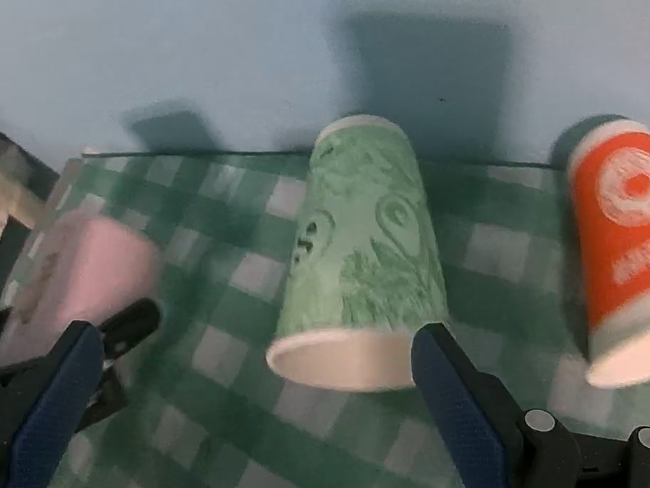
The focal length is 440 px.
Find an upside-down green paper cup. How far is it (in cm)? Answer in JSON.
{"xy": [367, 257], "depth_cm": 16.0}
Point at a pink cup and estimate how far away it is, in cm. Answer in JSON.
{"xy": [89, 278], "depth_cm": 17.5}
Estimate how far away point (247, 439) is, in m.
0.227
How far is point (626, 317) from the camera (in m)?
0.116
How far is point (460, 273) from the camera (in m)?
0.217
